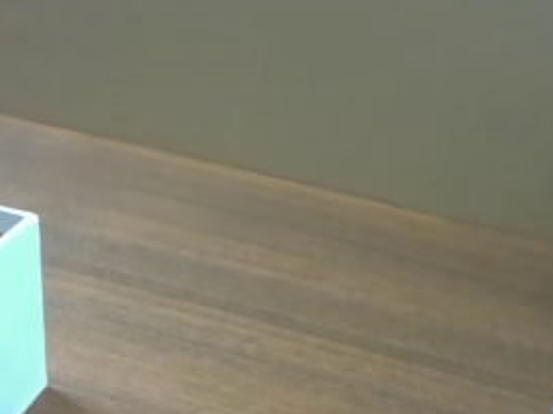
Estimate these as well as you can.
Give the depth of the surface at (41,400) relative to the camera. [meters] 0.358 m.
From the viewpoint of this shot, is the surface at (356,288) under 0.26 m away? No.
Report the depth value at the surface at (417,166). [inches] 23.9 in.
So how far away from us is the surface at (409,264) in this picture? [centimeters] 53.0 cm.
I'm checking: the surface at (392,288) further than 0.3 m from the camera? Yes.
